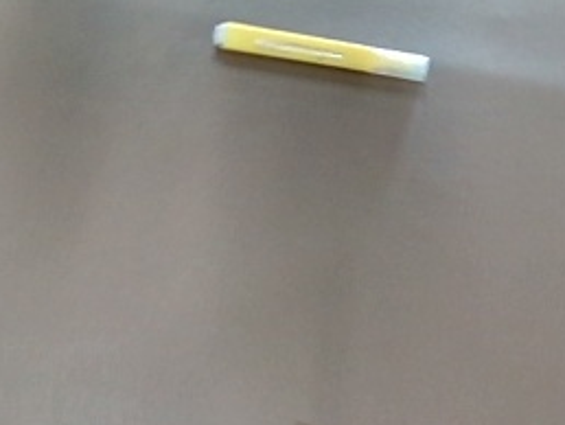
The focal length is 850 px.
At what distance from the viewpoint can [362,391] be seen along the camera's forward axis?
416 millimetres

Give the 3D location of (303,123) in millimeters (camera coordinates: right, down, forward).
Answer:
(13, -52, 516)

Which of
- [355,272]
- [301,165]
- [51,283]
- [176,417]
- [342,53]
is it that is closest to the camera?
[176,417]

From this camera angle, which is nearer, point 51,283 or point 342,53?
point 51,283

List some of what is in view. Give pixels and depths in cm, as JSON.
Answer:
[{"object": "yellow pen", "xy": [320, 51], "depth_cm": 54.2}]

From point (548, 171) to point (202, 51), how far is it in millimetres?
226

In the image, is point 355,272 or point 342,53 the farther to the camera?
point 342,53

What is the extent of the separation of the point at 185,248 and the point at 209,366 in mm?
70

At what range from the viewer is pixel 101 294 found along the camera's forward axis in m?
0.43

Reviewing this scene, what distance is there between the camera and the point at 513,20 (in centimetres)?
60.0

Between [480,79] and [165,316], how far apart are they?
26.9 centimetres

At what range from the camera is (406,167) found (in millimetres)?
507

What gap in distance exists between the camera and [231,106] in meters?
0.52

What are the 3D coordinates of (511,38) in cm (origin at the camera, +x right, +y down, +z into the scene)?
(15.7, -11.8, 58.8)

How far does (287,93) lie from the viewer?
1.736ft

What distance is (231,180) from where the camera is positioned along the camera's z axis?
1.587 ft

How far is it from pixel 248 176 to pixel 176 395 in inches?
5.52

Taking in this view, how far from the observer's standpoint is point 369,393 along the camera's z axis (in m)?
0.42
